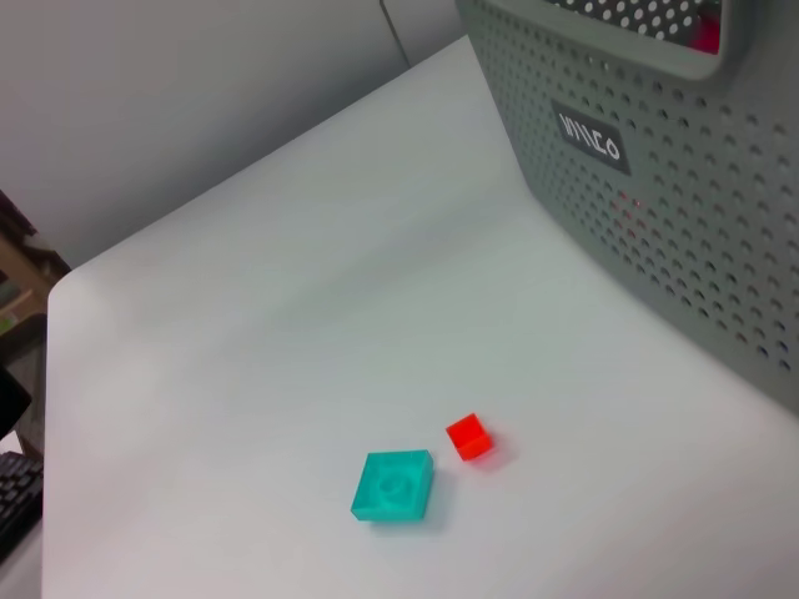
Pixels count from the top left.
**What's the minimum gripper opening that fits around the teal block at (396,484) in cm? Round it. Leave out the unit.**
3

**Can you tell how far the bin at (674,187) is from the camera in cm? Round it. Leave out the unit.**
27

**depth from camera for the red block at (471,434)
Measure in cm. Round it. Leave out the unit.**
34

